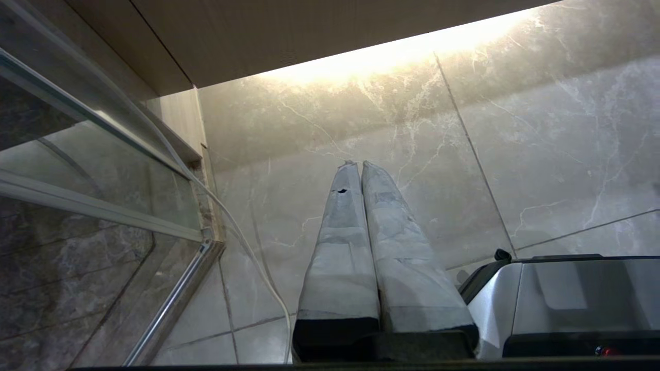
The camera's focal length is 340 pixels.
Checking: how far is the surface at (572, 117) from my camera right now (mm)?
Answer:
Estimated at 673 millimeters.
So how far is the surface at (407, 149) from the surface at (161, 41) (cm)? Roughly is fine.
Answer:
I'd say 45 centimeters.
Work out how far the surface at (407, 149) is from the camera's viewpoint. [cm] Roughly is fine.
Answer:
I'd say 65 centimeters.
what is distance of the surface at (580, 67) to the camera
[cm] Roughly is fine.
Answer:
I'd say 71 centimeters.
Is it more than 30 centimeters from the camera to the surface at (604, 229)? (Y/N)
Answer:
Y
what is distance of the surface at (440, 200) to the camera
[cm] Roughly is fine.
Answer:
The camera is 63 centimeters from the surface at (440, 200).
